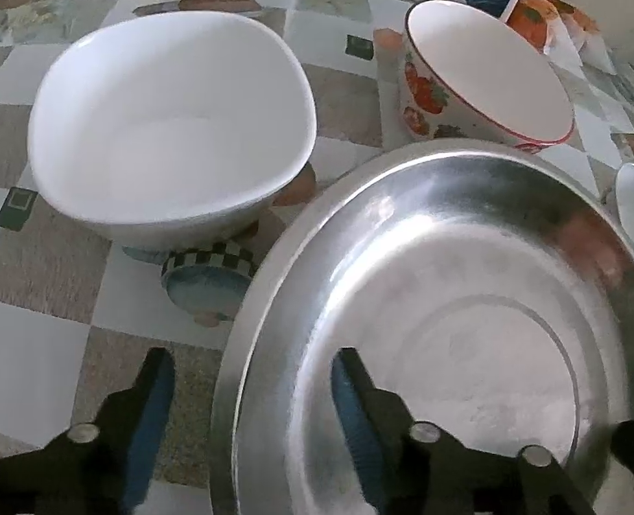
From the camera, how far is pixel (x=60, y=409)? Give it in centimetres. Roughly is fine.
About 14 centimetres from the camera.
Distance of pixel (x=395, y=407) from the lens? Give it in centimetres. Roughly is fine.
Somewhere near 9 centimetres.
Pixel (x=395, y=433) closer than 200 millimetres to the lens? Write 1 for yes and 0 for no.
1
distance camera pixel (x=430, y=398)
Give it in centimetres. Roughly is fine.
About 15 centimetres from the camera.
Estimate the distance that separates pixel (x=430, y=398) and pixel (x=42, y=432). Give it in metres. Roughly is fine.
It's about 0.17 metres.
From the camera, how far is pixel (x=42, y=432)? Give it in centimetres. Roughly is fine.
The depth is 13 centimetres.
